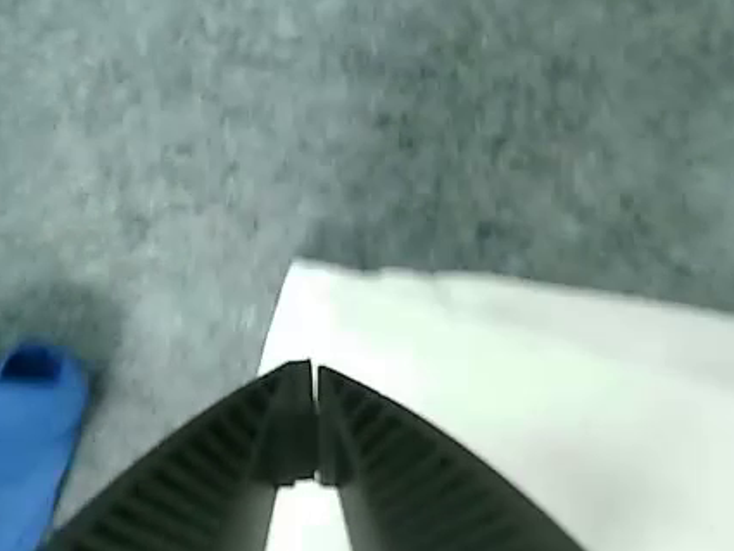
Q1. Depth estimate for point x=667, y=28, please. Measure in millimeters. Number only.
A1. 152

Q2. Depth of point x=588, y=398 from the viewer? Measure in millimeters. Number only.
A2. 171

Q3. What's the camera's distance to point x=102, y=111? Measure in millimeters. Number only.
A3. 148

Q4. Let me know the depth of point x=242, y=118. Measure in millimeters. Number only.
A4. 151

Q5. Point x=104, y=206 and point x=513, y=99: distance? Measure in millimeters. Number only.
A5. 84

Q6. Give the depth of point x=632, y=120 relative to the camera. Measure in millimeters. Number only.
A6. 157

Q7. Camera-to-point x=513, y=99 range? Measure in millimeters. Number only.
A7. 154

